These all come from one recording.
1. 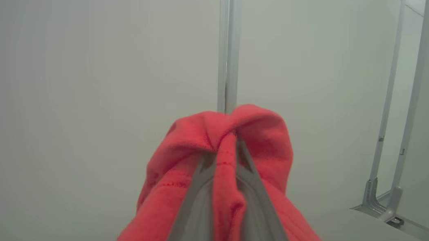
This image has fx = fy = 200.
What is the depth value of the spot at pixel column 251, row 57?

68.6 centimeters.

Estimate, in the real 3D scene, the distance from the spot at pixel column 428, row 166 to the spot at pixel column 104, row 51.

140.4 centimeters.

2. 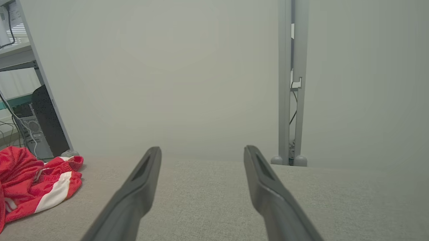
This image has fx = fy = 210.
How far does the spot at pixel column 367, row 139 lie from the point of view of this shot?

62.1 centimeters.

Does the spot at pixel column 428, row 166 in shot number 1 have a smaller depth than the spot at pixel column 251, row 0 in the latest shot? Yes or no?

No.

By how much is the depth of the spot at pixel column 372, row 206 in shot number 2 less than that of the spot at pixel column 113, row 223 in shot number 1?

28.1 centimeters.

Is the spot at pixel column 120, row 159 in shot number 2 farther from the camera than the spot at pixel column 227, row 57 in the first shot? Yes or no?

No.

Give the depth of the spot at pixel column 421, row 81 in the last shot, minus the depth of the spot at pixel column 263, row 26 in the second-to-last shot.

-13.8 centimeters.

